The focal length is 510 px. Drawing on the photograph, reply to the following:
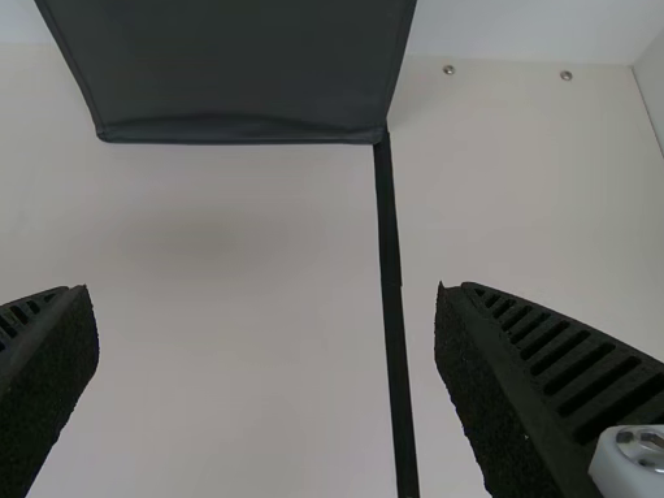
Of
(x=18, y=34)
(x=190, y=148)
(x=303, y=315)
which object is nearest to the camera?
(x=303, y=315)

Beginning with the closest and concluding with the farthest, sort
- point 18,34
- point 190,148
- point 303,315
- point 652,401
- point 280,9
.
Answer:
point 652,401
point 280,9
point 303,315
point 190,148
point 18,34

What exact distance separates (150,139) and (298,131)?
151mm

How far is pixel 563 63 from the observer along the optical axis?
2.071 feet

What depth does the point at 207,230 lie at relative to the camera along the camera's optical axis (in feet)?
1.577

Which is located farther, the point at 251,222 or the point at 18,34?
the point at 18,34

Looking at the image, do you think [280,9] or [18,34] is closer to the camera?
[280,9]

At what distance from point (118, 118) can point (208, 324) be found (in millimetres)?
228

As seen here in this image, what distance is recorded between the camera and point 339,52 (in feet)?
1.422

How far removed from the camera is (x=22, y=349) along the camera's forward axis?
0.276 ft

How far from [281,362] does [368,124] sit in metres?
0.256

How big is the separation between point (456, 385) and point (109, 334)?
39.1 cm

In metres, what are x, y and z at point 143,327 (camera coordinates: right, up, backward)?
(-0.164, -0.068, -0.432)

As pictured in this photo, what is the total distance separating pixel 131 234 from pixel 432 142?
32.2 cm

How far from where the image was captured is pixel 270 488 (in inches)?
15.15

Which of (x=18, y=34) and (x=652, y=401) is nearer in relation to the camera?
(x=652, y=401)

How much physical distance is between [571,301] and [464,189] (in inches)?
5.82

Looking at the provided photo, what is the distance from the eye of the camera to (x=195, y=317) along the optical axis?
0.440m

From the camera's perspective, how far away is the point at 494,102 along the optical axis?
0.591 m

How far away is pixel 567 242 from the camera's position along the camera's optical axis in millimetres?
515

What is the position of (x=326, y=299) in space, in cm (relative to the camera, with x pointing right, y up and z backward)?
(-0.5, -4.6, -46.1)

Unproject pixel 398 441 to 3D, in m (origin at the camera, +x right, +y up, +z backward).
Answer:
(0.053, -0.156, -0.412)

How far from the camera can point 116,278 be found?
17.69 inches
